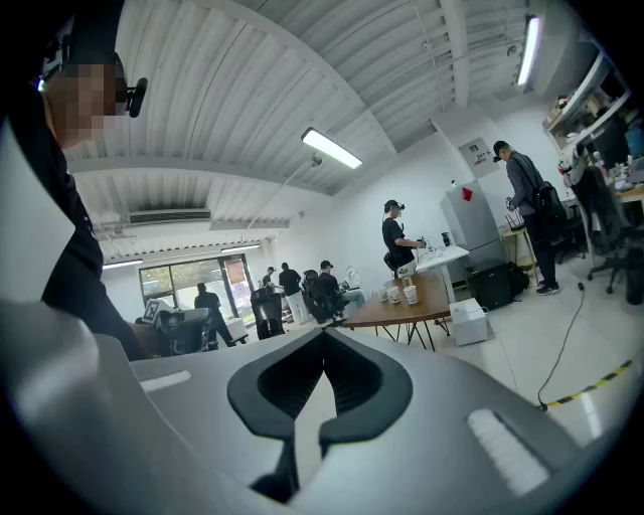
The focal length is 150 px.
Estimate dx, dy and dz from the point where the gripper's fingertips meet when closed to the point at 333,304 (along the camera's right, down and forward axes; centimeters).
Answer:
(16.7, 75.3, 224.6)

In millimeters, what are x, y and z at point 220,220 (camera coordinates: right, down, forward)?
(-2413, -776, 3148)

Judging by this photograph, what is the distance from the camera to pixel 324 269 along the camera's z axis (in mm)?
2869

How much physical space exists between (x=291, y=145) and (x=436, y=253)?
256.9 centimetres

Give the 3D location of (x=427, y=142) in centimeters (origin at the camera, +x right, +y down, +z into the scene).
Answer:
(185.8, -200.3, 205.4)

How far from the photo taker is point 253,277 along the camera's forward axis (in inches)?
195.72

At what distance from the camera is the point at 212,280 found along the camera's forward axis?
165.46 inches

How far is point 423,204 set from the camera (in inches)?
90.69

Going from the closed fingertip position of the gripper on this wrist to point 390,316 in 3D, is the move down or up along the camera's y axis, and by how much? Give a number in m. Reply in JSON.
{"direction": "down", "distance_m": 0.280}

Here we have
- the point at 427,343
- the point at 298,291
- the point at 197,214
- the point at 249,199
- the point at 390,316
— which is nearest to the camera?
the point at 390,316

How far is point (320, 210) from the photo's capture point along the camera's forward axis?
12.476 ft

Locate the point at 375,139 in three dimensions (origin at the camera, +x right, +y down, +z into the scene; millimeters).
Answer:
(910, -1997, 2213)

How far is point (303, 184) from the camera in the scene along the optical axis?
9.439 ft

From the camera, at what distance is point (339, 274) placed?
358.2 centimetres

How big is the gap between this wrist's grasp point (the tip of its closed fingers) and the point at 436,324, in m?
2.145

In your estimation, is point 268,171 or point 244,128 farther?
point 268,171

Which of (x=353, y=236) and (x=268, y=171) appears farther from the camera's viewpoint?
(x=353, y=236)

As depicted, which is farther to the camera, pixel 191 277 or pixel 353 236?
pixel 191 277

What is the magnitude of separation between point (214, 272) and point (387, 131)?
579.3 centimetres

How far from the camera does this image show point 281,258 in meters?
5.110

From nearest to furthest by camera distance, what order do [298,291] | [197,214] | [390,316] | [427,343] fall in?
1. [390,316]
2. [427,343]
3. [197,214]
4. [298,291]

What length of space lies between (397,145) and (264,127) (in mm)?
2407

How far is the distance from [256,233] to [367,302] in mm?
4466

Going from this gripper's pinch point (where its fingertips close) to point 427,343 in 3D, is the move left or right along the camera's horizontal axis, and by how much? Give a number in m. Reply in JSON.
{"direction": "right", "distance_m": 1.074}

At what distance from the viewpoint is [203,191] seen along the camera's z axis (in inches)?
81.38

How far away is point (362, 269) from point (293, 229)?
8.097ft

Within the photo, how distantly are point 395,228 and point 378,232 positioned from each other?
3.613ft
